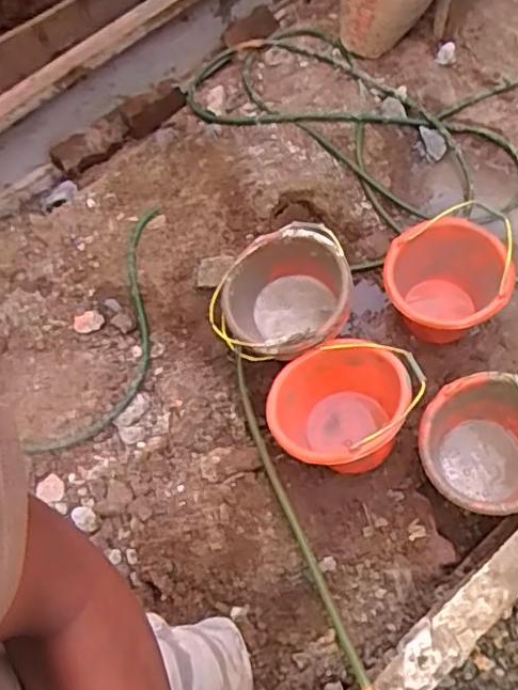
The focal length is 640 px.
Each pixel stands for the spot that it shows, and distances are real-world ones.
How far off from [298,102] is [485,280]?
2.857ft

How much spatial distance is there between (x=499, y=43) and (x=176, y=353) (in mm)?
1479

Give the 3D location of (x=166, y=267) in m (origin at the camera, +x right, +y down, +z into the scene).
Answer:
(-0.258, -0.215, 1.822)

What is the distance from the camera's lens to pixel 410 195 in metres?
1.802

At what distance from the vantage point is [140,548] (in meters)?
1.431

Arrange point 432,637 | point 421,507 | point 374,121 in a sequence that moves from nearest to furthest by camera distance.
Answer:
point 432,637 → point 421,507 → point 374,121

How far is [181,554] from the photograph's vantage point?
1.407 meters

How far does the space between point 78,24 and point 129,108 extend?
34.9 cm

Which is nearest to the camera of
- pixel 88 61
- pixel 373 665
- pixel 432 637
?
pixel 432 637

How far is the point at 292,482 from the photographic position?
57.04 inches

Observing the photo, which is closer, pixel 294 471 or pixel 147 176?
pixel 294 471

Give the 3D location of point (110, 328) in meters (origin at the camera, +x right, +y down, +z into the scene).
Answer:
(-0.398, -0.043, 1.759)

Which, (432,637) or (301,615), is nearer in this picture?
(432,637)

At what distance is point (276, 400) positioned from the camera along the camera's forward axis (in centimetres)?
145.9

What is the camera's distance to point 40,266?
1.961m

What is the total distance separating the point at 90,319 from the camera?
1795 mm

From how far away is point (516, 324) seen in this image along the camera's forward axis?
64.53 inches

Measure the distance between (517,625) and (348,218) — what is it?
1128mm

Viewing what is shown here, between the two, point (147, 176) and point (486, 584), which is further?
point (147, 176)

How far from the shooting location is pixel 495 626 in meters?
1.169

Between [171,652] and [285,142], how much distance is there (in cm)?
153.9

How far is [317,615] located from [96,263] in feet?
3.781

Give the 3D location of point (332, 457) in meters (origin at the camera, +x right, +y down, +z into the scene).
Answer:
(0.151, 0.230, 1.290)
